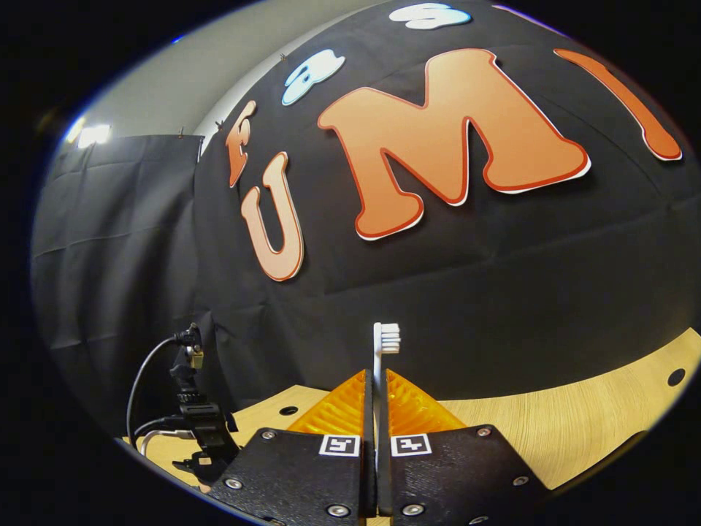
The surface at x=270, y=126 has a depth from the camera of fifty-two centimetres.
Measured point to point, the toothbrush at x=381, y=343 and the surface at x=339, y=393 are five centimetres apart.
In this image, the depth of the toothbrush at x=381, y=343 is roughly fourteen centimetres.
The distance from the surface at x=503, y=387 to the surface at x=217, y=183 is one hundred eight centimetres.
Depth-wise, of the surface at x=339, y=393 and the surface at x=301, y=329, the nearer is the surface at x=339, y=393.
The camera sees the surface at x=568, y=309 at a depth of nineteen centimetres.
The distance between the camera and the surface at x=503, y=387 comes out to twenty-six centimetres.
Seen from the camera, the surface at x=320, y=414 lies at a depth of eight centimetres.
